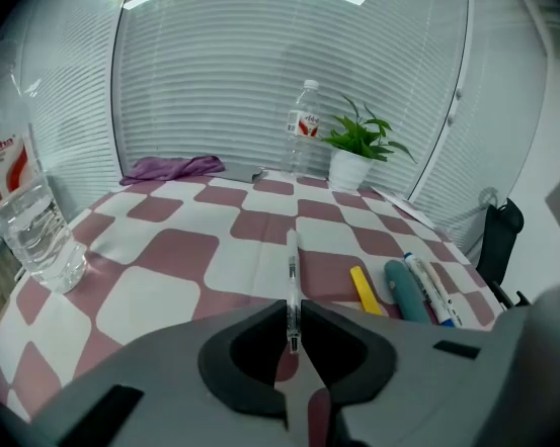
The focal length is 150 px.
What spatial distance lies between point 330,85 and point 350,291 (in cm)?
47.4

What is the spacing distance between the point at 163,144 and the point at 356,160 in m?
0.563

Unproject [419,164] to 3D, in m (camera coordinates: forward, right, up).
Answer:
(0.414, 0.511, 0.224)

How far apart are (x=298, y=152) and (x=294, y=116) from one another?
0.259 ft

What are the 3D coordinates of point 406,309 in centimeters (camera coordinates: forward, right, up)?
(11.0, 12.4, -8.7)

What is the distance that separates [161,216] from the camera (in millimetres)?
193

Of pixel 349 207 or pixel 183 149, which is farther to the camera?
pixel 183 149

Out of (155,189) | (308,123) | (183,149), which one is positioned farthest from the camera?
(183,149)

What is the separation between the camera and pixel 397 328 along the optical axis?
0.050 meters

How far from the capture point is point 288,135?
0.320 meters

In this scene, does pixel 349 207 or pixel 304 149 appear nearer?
pixel 349 207

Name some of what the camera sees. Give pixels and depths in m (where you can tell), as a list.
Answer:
- upright bottle (299, 130): 0.297 m
- clear pen (293, 270)

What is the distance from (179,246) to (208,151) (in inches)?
14.89

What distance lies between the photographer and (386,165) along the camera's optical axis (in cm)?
43.1

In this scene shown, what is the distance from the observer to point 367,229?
0.239 meters

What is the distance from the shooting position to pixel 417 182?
437 mm

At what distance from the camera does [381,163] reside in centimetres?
42.9

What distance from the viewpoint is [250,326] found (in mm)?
67
